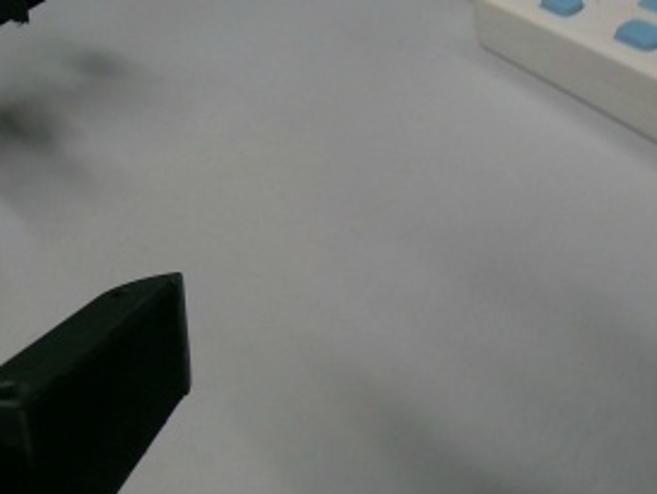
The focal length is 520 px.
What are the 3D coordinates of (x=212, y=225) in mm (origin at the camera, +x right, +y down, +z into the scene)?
(-51, -10, 242)

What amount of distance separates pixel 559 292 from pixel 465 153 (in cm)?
7.7

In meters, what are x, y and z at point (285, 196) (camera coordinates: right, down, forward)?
(-0.019, -0.023, 0.238)

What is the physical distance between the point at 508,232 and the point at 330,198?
0.079 m

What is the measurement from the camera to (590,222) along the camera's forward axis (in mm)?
175

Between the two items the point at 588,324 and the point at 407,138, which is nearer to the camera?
the point at 588,324

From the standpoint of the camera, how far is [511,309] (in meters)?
0.167

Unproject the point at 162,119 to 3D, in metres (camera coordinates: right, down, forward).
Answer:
(-0.095, -0.073, 0.313)

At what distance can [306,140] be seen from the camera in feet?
0.841

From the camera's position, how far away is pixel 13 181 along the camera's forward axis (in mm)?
323

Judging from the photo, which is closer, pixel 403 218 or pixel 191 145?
pixel 403 218

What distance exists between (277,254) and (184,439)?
0.254 feet

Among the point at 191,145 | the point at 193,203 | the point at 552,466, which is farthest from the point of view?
the point at 191,145

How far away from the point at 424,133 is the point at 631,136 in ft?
0.278

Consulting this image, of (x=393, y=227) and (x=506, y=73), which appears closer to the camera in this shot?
(x=393, y=227)

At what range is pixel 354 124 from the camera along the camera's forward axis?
0.252m

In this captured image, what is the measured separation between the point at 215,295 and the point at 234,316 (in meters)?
0.016

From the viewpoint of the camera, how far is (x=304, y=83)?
28.8cm

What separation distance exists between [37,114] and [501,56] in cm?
30.1

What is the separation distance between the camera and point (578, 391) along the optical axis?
144 millimetres

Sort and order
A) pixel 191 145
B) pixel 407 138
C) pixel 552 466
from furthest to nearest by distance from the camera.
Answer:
pixel 191 145, pixel 407 138, pixel 552 466

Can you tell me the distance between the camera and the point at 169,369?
8.8cm

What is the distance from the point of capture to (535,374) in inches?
5.96
